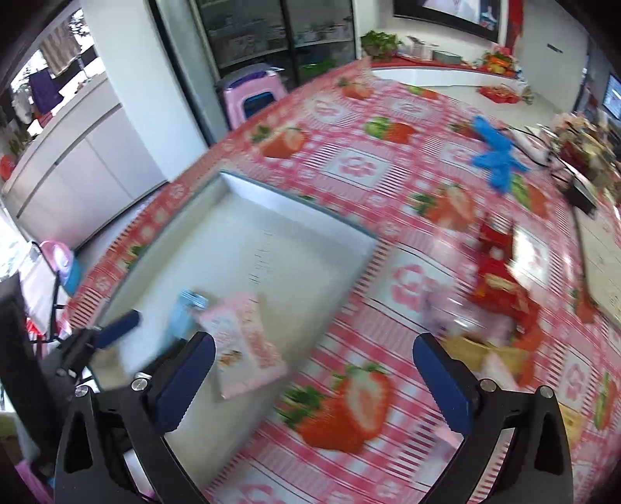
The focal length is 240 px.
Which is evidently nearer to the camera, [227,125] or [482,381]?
[482,381]

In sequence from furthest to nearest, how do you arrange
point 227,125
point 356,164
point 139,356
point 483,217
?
point 227,125 > point 356,164 > point 483,217 > point 139,356

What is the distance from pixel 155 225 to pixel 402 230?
0.281m

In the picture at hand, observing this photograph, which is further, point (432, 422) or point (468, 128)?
point (468, 128)

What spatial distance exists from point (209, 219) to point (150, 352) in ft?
0.544

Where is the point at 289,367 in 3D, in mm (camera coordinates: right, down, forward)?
(-19, 83, 181)

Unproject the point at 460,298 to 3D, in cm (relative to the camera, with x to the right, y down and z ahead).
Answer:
(13.6, 3.1, 18.9)

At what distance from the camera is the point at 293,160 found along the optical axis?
0.304 meters

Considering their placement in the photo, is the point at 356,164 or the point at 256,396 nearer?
the point at 256,396

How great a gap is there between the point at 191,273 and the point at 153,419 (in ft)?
0.661

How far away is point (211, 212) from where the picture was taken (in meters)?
0.267

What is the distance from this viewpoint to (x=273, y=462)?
0.468ft

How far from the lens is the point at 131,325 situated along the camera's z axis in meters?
0.163

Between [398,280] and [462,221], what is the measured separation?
0.368 feet

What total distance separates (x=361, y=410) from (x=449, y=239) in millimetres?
184

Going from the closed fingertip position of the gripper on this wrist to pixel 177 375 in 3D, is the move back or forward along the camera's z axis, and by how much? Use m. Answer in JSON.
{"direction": "back", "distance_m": 0.060}

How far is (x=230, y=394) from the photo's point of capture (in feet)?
0.517

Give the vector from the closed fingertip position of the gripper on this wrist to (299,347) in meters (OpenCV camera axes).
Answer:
(-0.012, 0.031, 0.058)

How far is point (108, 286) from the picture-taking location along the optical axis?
21.0 centimetres

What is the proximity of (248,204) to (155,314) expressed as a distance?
165mm

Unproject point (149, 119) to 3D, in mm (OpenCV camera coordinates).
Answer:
(-719, -643, 723)

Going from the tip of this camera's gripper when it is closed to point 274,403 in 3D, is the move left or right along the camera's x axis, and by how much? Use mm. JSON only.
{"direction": "left", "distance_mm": 32}

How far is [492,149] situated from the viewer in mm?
287

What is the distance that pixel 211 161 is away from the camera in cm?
26.6

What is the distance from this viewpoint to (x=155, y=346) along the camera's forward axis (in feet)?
0.643

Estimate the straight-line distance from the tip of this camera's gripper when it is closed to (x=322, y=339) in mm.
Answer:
66

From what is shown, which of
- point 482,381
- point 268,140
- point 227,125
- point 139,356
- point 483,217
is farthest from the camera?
point 227,125
